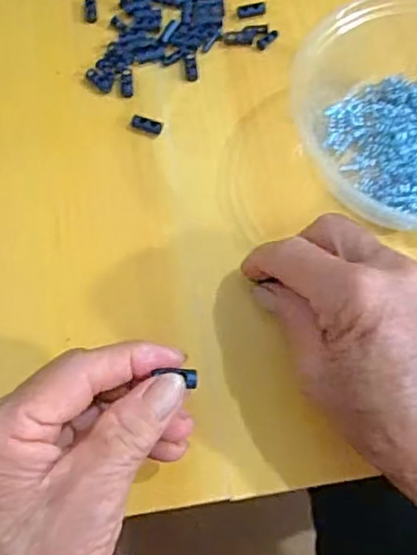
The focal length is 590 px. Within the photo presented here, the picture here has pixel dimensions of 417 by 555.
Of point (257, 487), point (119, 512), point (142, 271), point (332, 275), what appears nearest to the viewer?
point (119, 512)

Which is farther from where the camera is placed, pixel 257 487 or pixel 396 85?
pixel 396 85

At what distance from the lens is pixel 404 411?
0.234 m

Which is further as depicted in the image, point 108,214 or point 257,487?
point 108,214

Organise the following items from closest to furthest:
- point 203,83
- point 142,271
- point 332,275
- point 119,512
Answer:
1. point 119,512
2. point 332,275
3. point 142,271
4. point 203,83

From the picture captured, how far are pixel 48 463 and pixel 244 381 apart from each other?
4.39 inches

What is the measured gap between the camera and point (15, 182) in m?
0.340

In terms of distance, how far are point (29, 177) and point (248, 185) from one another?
0.129 meters

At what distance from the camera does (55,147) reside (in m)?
0.346

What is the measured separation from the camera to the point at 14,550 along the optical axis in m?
0.207

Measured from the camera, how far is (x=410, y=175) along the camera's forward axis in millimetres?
320

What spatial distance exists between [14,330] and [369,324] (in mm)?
184

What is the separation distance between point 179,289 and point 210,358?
40 millimetres

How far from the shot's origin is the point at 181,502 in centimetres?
28.2

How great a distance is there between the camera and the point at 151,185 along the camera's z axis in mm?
335

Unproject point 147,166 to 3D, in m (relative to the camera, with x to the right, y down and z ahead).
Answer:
(-0.036, -0.065, 0.340)

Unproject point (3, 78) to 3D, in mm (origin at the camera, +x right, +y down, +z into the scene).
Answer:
(-132, -128, 363)

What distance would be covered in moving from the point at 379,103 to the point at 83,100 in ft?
0.580

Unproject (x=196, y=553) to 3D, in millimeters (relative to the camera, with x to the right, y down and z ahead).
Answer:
(-16, 325, 742)

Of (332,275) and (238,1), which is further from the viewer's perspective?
(238,1)

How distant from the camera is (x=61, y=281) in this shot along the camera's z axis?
0.321m

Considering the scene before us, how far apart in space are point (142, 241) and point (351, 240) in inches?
4.64

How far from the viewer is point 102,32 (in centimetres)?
36.7
